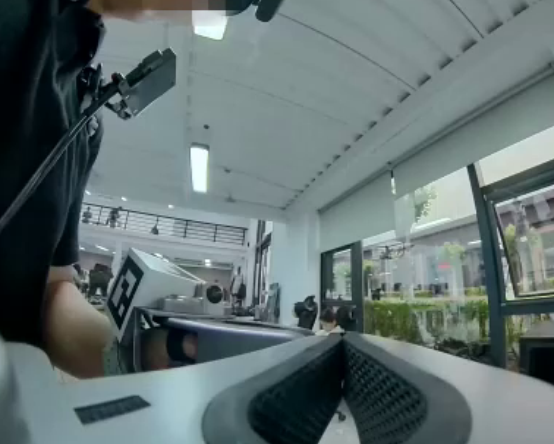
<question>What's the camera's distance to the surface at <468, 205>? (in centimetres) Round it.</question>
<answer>About 131 centimetres</answer>
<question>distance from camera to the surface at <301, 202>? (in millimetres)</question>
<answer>About 3864 millimetres</answer>
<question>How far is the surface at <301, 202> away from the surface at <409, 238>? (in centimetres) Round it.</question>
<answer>About 221 centimetres</answer>
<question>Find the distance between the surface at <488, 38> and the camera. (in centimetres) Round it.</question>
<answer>About 82 centimetres</answer>
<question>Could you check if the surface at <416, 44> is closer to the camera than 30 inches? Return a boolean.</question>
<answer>False</answer>
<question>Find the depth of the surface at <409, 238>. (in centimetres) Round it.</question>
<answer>About 190 centimetres</answer>
